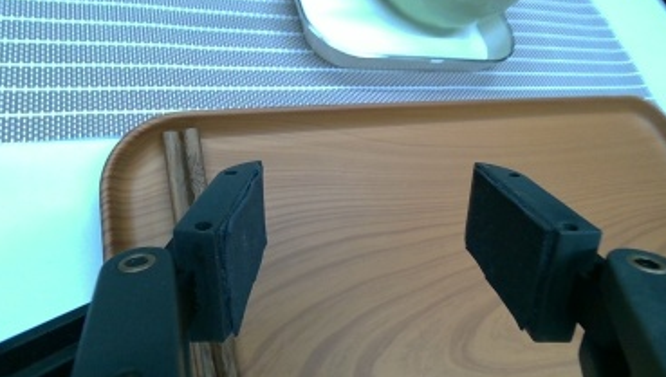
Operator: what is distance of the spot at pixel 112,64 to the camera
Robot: 7.0 in
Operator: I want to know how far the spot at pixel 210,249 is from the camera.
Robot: 2.9 in
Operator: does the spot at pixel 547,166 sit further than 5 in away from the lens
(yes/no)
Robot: Yes
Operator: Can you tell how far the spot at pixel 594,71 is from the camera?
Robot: 12.3 in
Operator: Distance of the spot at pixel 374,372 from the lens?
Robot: 6.0 in
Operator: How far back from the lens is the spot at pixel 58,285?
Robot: 5.4 in
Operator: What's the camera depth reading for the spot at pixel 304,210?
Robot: 6.9 in
